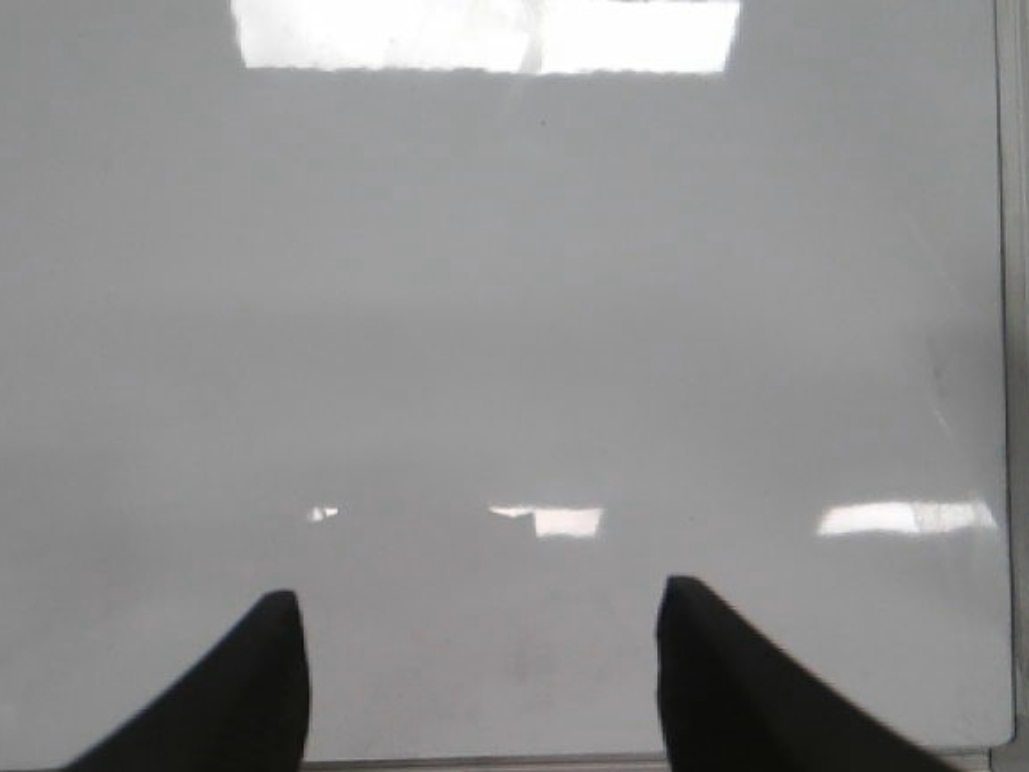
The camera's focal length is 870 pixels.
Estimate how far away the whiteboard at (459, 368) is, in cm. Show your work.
Real size ≈ 24.6 cm
Endpoints: (459, 70), (459, 755)
Size in the image = 755 - 70 = 685 px
Distance = focal length × real size / size in the image = 870 × 24.6 / 685 = 31.2 cm
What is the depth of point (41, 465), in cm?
30.3
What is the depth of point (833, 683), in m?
0.323
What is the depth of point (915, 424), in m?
0.330
